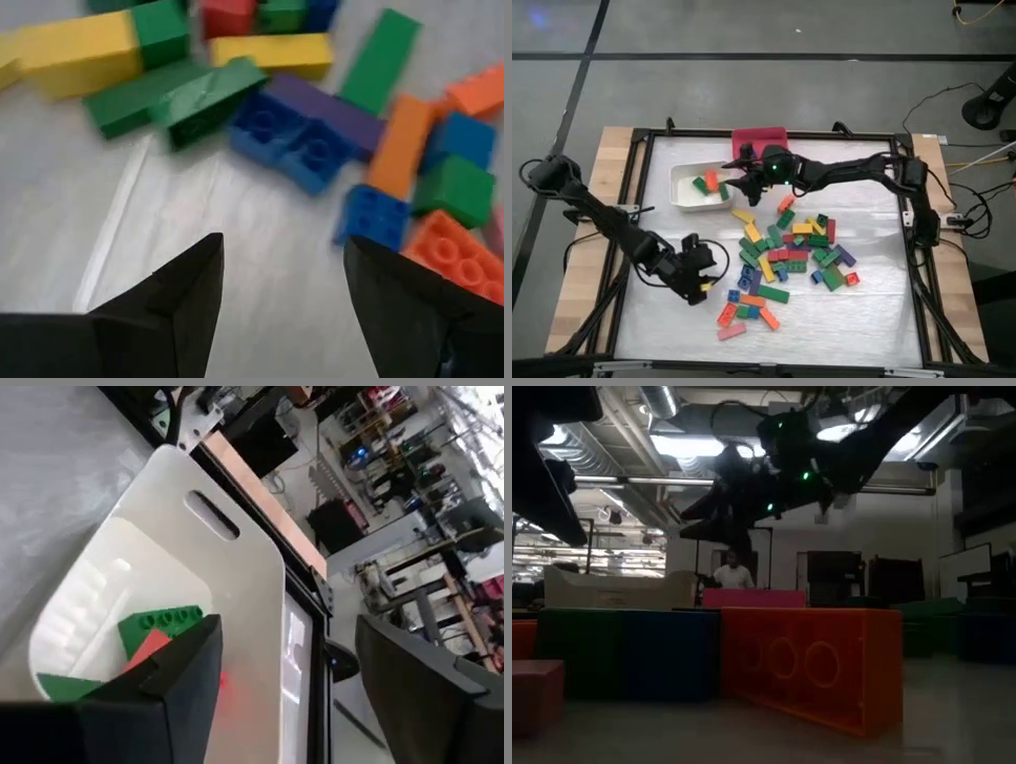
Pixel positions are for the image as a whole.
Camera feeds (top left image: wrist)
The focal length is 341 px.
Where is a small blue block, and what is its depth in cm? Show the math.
Position in the image: (374, 214)
Opposite edges: (342, 212), (404, 229)
Span in the image = sqrt((404 - 342)^2 + (229 - 212)^2) = 64 px
Real span ≈ 3.4 cm
Depth = focal length * real span / span in the image = 341 * 3.4 / 64 = 18.1 cm
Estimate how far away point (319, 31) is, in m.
0.24
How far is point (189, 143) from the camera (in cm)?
20.1
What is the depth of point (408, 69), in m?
0.24
